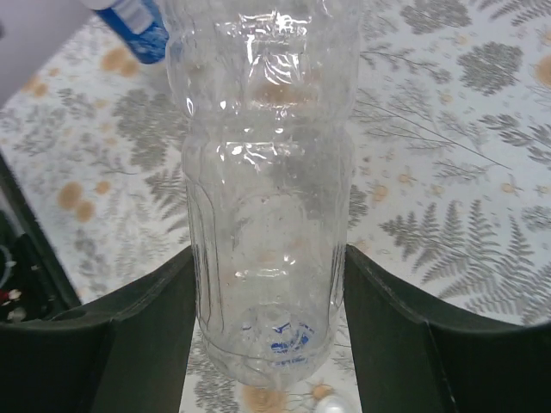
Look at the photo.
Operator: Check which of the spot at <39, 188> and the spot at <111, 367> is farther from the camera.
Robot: spot at <39, 188>
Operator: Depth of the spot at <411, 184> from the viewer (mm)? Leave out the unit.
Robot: 324
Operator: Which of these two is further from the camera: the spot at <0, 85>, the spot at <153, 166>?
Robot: spot at <0, 85>
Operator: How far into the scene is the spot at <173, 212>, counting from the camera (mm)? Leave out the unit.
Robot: 394
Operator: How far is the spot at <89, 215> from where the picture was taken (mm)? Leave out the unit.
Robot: 431
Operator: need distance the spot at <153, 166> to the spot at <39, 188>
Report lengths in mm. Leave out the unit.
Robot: 190
